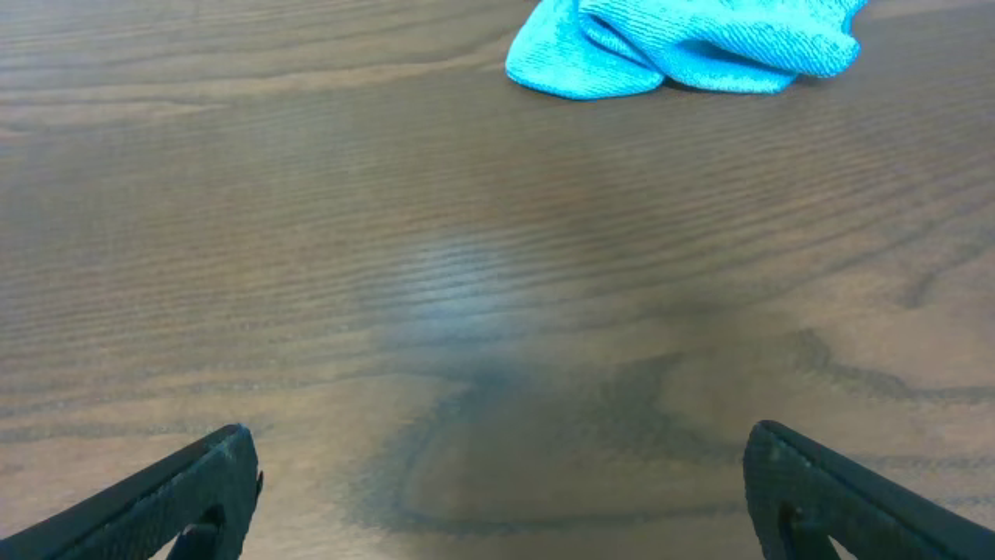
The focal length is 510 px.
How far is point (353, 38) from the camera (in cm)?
29.8
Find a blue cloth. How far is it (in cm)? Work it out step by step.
Position in the image: (599, 49)
Edge pixels: (510, 49), (858, 49)
Apparent span = 858 - 510 = 348 px
True span ≈ 17.0 cm
Depth = focal length * true span / apparent span = 510 * 17.0 / 348 = 24.9 cm
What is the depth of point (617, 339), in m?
0.199
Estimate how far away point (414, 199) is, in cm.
23.6
